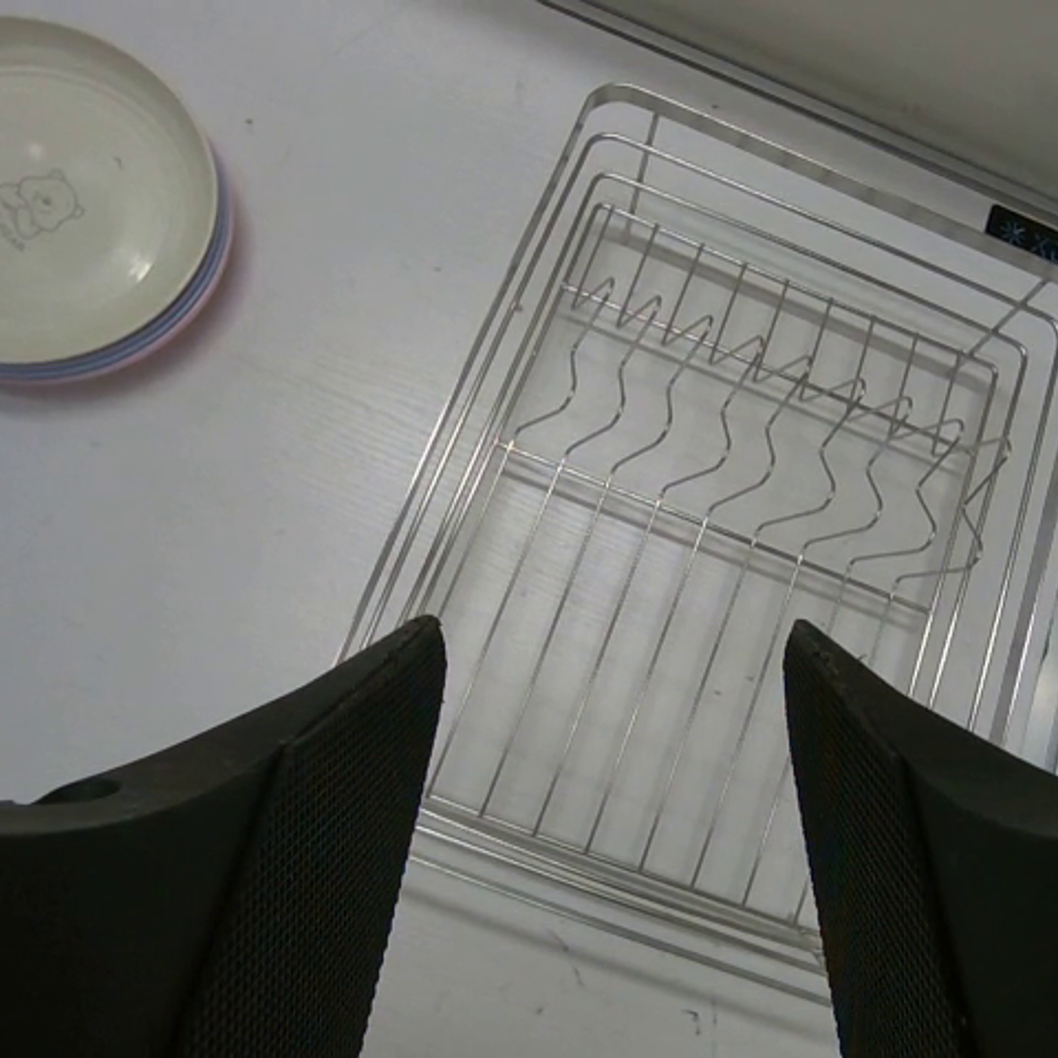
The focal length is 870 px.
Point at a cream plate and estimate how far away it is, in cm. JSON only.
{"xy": [78, 164], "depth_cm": 48.3}
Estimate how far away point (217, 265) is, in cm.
49.2
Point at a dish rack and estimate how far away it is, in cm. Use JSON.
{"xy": [763, 397], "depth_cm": 54.8}
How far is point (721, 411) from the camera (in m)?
0.54
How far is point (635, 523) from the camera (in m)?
0.52
